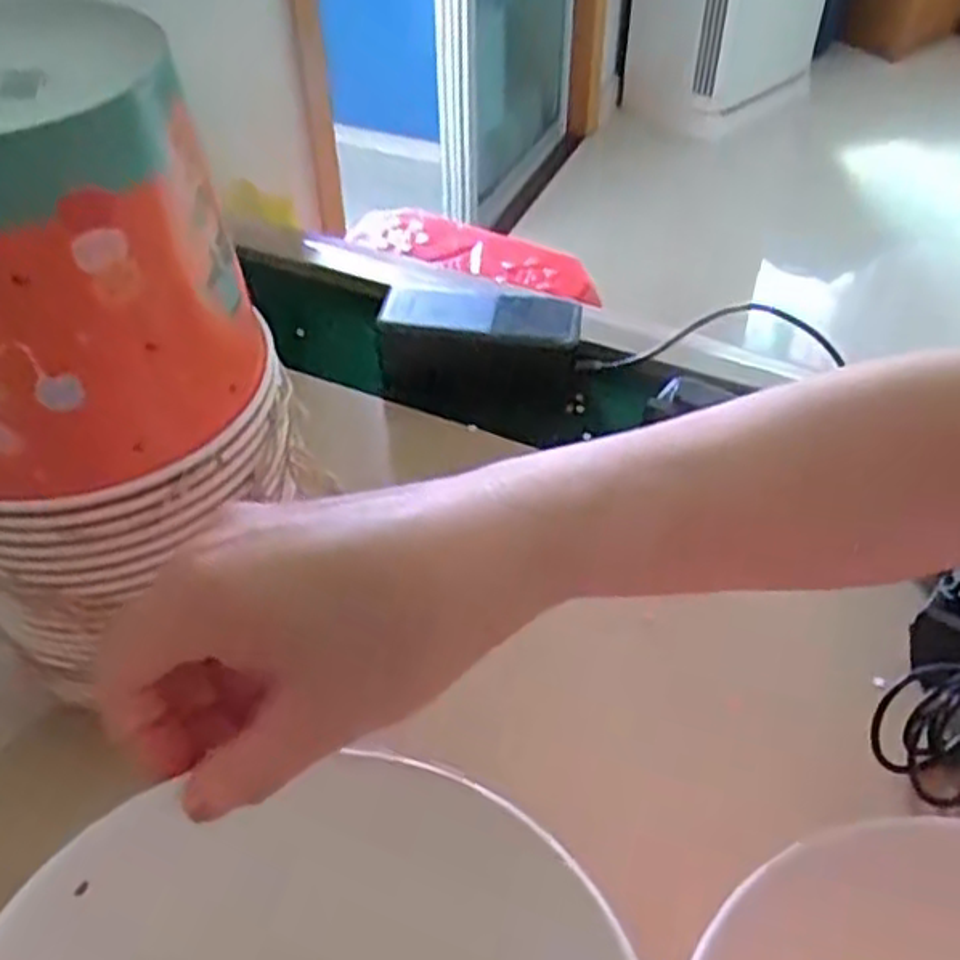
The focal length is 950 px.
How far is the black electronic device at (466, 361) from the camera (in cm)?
63.5
